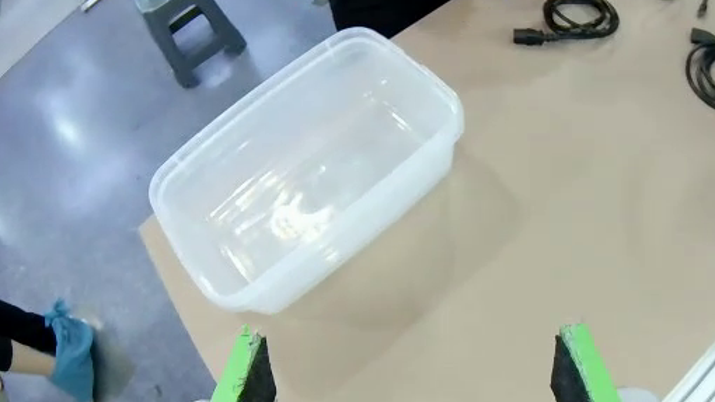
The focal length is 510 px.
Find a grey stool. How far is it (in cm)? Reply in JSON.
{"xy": [167, 14], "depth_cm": 169.0}
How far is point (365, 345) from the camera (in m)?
0.536
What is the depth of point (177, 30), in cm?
194.6
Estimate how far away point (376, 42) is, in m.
0.579
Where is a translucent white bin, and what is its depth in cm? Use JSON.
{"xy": [323, 157], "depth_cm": 64.2}
